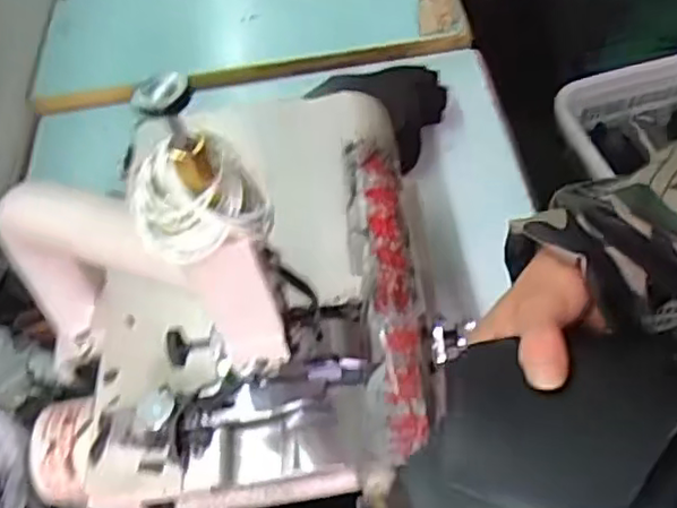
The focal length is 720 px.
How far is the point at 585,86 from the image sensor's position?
1.445m

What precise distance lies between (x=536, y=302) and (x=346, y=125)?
0.325 meters

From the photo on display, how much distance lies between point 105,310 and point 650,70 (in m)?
1.308

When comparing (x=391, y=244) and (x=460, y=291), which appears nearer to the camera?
(x=391, y=244)

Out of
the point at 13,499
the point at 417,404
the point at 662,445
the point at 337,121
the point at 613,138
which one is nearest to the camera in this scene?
the point at 662,445

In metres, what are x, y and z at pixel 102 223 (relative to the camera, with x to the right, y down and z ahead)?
(-0.127, -0.016, 0.401)

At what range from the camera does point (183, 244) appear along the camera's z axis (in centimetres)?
33.2

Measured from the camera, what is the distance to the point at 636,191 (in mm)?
404

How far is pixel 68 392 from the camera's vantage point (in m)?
0.559

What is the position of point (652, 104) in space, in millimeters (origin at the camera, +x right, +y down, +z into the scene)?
(669, -318, 1494)

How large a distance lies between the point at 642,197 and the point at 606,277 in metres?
0.061

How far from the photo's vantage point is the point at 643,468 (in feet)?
0.936

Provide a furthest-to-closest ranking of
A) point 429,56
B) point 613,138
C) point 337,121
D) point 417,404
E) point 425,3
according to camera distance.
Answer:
1. point 613,138
2. point 425,3
3. point 429,56
4. point 337,121
5. point 417,404

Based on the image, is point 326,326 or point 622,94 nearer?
point 326,326

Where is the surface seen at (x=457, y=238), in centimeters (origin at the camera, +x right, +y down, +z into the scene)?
(11.9, -1.6, 70.9)

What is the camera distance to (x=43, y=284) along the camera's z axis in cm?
50.4

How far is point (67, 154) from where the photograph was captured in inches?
35.82

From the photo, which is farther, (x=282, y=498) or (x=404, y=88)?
(x=404, y=88)

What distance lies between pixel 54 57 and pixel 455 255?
2.703ft

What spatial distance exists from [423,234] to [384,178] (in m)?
0.157

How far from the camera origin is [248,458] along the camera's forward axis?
447mm

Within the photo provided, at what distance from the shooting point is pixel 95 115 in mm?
886

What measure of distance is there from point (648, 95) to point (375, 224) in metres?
1.187
